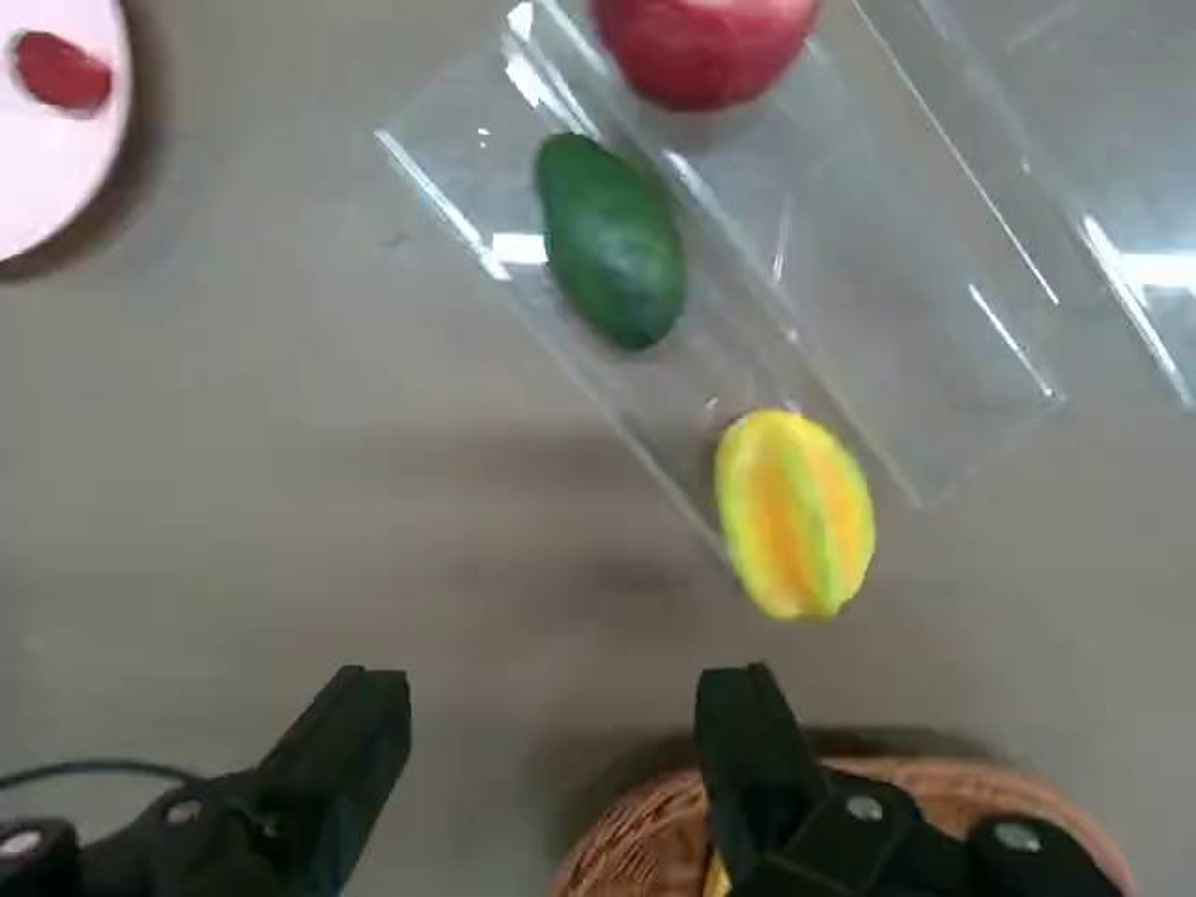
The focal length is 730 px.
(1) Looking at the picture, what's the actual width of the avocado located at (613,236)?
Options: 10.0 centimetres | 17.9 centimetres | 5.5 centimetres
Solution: 5.5 centimetres
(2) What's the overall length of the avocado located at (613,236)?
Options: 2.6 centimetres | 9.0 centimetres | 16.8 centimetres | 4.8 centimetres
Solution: 9.0 centimetres
